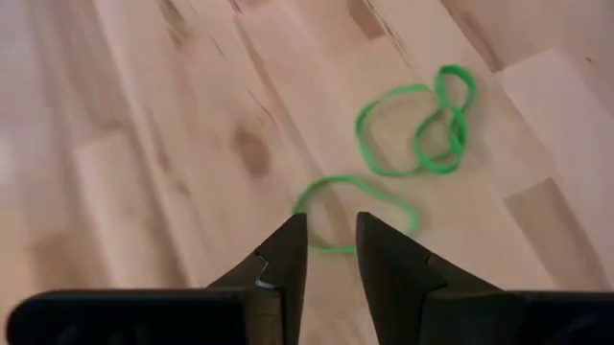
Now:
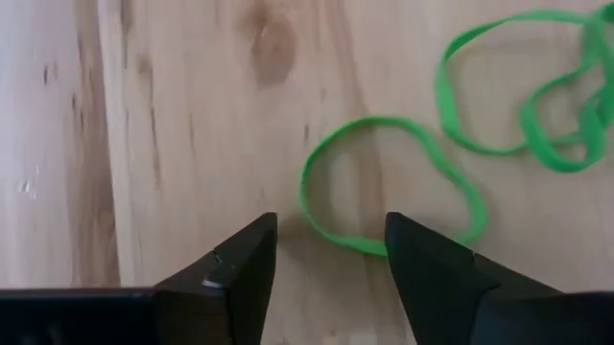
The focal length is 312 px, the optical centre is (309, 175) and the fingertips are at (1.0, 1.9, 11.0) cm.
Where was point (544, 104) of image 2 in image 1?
[429, 134]
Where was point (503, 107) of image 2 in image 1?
[401, 145]
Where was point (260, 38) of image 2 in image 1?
[246, 151]
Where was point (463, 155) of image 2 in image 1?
[389, 182]
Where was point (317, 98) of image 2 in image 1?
[290, 178]
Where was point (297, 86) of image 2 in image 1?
[277, 174]
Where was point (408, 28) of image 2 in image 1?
[331, 116]
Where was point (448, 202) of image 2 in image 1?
[389, 213]
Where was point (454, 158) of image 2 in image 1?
[383, 187]
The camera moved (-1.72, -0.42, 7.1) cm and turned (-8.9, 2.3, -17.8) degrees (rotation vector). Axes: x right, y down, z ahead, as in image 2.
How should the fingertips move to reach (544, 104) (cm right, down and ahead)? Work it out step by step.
In image 1: (429, 134)
Lens distortion: small
Corrected for the turn = (429, 134) rotated by (8.9, -2.3, 17.8) degrees = (432, 123)
Parallax in x = 432 - 544 = -112 px
Pixels from centre = 432 - 309 = 123 px
Depth = (focal length * move right - pixels from centre * move ahead) / parallax = (312 * (-1.72) - 123 * 7.1) / (-112) = (-536.64 - 873.3) / (-112) = -1409.94 / (-112) = 12.6 cm
Right of the camera = (x - centre x) * depth / focal length = (544 - 309) * 12.6 / 312 = 9.5 cm
Down from the camera = (y - centre y) * depth / focal length = (104 - 175) * 12.6 / 312 = -2.9 cm
From the fingertips = (right, down, depth) - fingertips = (9.5, -2.9, 12.6) - (1.0, 1.9, 11.0) = (8.5, -4.8, 1.6) cm
Between the fingers? no
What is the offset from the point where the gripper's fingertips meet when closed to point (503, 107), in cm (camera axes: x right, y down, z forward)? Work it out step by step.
In image 1: (401, 145)
Lens distortion: small
Corrected for the turn = (401, 145) rotated by (8.9, -2.3, 17.8) degrees = (402, 125)
Parallax in x = 402 - 503 = -101 px
Pixels from centre = 402 - 309 = 93 px
Depth = (focal length * move right - pixels from centre * move ahead) / parallax = (312 * (-1.72) - 93 * 7.1) / (-101) = (-536.64 - 660.3) / (-101) = -1196.94 / (-101) = 11.9 cm
Right of the camera = (x - centre x) * depth / focal length = (503 - 309) * 11.9 / 312 = 7.4 cm
Down from the camera = (y - centre y) * depth / focal length = (107 - 175) * 11.9 / 312 = -2.6 cm
From the fingertips = (right, down, depth) - fingertips = (7.4, -2.6, 11.9) - (1.0, 1.9, 11.0) = (6.4, -4.5, 0.9) cm
Between the fingers? no
